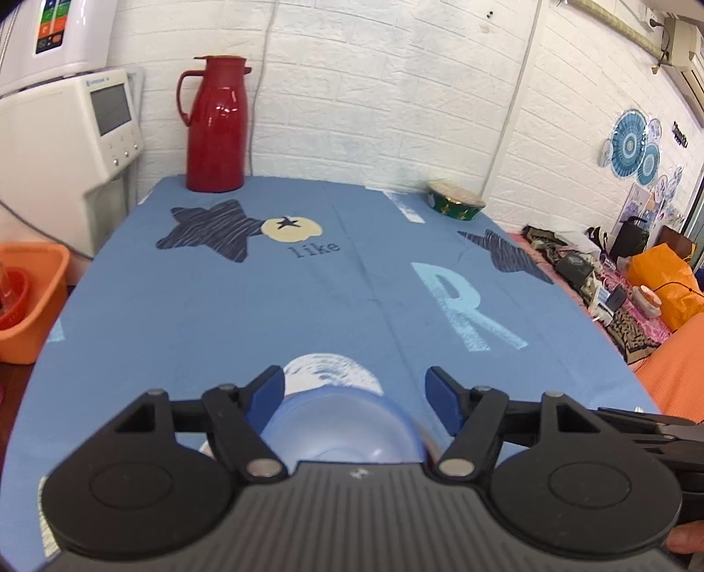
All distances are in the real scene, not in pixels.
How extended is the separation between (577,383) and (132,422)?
504 mm

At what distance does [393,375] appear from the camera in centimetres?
34.4

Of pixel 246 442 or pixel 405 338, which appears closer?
pixel 246 442

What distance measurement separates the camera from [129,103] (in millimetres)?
508

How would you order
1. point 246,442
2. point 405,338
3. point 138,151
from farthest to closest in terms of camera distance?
point 138,151
point 405,338
point 246,442

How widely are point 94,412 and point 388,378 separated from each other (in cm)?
30.3

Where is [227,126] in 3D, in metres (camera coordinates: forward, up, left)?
(0.576, 0.343, 0.282)

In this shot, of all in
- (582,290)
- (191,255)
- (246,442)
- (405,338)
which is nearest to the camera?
(246,442)

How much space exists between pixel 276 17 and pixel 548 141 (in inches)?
34.80

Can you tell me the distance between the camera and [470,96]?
74.6 centimetres

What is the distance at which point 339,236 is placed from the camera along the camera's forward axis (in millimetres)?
574

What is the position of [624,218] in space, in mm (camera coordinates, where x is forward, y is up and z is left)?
(1180, 357, -1250)

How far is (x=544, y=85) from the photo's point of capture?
0.743 m

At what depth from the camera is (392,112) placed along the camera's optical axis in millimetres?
741

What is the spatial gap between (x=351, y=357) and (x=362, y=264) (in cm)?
19.8

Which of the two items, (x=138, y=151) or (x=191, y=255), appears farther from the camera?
(x=138, y=151)

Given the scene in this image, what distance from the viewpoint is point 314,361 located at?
13.27 inches

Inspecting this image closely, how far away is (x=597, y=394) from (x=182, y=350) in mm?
547

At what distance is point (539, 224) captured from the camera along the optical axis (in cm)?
108.7

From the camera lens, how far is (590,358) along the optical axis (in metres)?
0.445

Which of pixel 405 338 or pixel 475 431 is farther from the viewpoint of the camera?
pixel 405 338

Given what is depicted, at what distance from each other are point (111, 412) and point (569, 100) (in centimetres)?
130.2

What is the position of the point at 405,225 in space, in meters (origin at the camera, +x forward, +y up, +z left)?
(0.679, 0.141, -0.086)
